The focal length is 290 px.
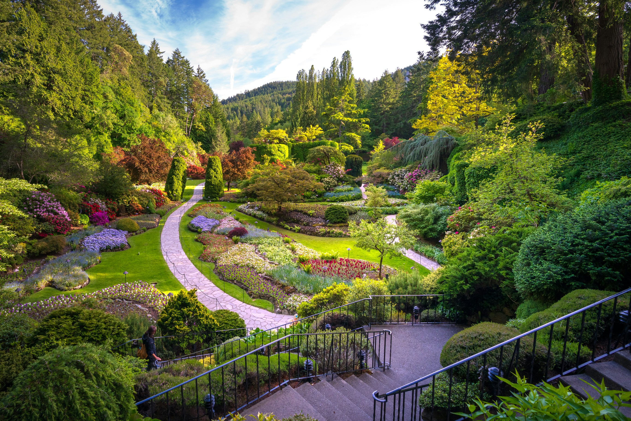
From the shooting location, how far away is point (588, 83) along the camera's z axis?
11438 mm

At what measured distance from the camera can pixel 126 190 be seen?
18047 millimetres

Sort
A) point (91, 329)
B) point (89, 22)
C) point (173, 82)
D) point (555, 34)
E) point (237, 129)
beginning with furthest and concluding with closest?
point (237, 129)
point (173, 82)
point (89, 22)
point (555, 34)
point (91, 329)

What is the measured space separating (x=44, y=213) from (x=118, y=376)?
551 inches

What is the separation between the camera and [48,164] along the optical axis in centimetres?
1332

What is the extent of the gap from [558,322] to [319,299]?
4.96 m

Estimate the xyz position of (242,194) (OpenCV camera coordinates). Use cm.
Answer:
(-637, -138, 2514)

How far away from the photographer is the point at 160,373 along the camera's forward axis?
14.0 ft

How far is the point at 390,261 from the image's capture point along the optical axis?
12953mm

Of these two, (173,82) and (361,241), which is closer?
(361,241)

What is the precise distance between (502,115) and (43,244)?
22.2 metres

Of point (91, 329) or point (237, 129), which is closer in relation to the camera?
point (91, 329)

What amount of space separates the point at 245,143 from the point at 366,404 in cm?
4737

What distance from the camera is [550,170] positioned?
867cm

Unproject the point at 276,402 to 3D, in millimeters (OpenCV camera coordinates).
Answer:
(-523, 2556, 3848)

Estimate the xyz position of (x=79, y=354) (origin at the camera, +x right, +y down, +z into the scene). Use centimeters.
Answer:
(-227, 138, 278)

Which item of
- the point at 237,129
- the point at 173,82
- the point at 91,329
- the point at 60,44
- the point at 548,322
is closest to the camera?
the point at 548,322

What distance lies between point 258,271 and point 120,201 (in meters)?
12.5

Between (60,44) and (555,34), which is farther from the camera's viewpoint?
(60,44)

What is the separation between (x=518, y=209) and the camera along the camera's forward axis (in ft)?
26.0

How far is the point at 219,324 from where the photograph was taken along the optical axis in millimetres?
6824

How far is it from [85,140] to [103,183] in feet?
15.5

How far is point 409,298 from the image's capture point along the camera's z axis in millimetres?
8164
